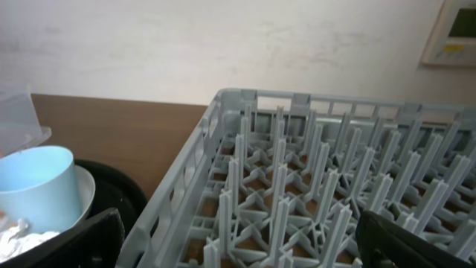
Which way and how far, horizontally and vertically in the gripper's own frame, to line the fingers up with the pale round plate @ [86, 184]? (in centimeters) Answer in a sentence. It's 19.5 centimetres to the left and 11.9 centimetres down in the gripper's frame.
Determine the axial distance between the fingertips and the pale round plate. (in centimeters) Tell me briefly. Around 18.2 centimetres to go.
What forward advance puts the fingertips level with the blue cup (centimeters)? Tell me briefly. 9.4 centimetres forward.
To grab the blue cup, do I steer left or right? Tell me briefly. Left for the blue cup.
